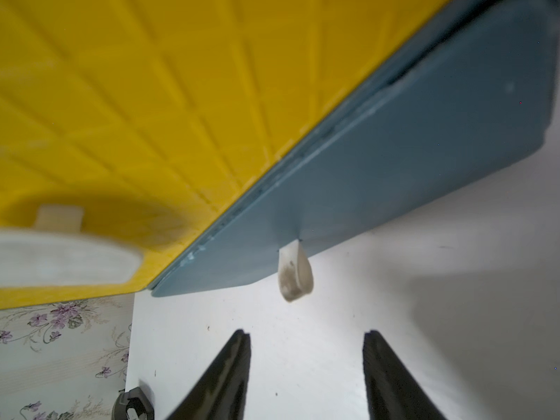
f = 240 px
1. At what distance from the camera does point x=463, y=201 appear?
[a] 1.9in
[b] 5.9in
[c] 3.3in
c
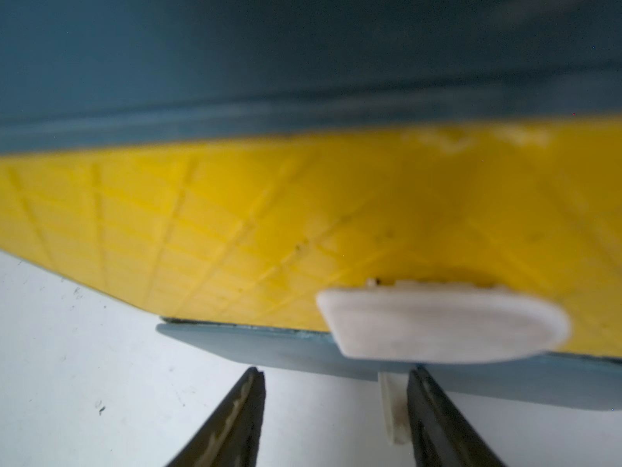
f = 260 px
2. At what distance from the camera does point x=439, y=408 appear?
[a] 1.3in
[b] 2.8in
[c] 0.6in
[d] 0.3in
b
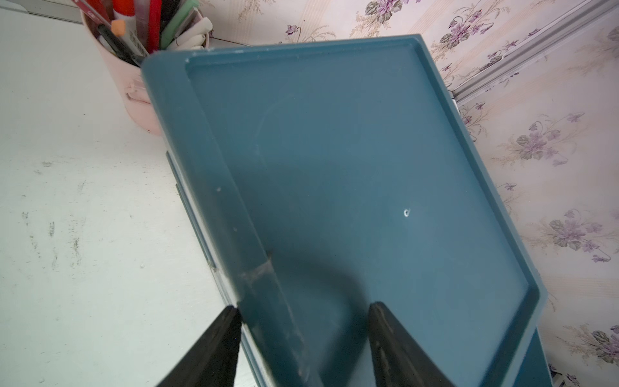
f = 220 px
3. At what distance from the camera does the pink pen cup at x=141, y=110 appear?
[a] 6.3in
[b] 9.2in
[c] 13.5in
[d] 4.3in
b
